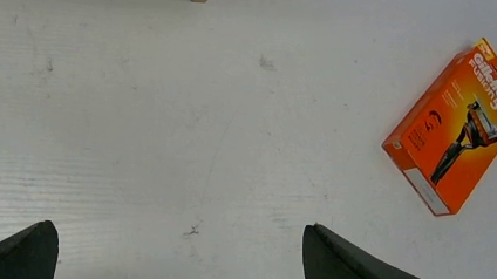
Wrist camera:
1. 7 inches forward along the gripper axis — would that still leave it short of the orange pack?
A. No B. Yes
B
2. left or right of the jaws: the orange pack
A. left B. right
B
